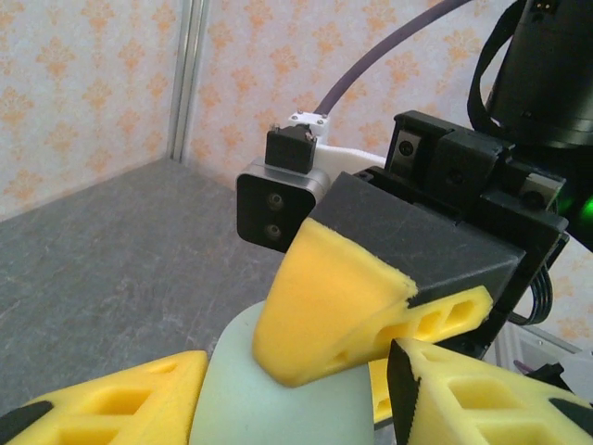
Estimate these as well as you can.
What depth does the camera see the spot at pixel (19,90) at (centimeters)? The spot at pixel (19,90) has a depth from the camera of 49.5 cm.
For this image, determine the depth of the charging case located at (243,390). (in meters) Measured from the camera, the charging case located at (243,390) is 0.082 m away.
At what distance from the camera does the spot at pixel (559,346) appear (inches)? The spot at pixel (559,346) sits 26.9 in from the camera.
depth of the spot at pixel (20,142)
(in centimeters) The z-distance from the camera to the spot at pixel (20,142) is 52.7 cm.
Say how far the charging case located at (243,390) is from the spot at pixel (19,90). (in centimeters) The distance of the charging case located at (243,390) from the spot at pixel (19,90) is about 59.2 cm.
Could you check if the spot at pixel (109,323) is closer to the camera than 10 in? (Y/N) N
